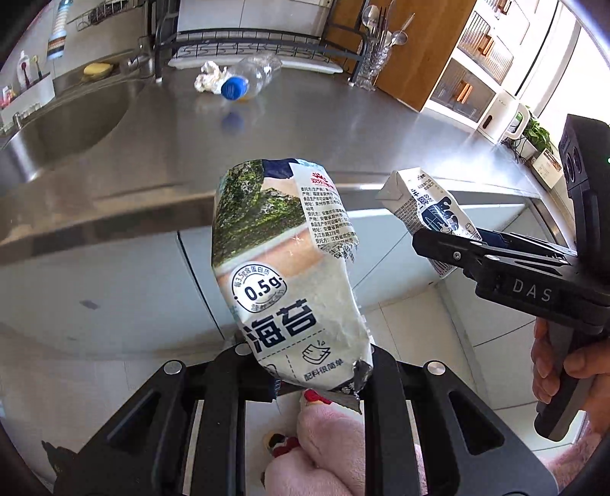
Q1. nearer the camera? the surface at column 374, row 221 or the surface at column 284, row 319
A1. the surface at column 284, row 319

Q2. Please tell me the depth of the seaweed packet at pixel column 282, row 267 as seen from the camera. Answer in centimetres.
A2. 6.9 cm

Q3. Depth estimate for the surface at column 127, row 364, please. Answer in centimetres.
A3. 62.2 cm

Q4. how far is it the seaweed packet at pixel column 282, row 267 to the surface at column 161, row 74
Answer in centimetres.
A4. 45.1 cm

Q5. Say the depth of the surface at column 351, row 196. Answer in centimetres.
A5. 22.2 cm

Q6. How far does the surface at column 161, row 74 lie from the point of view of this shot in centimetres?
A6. 27.6 cm

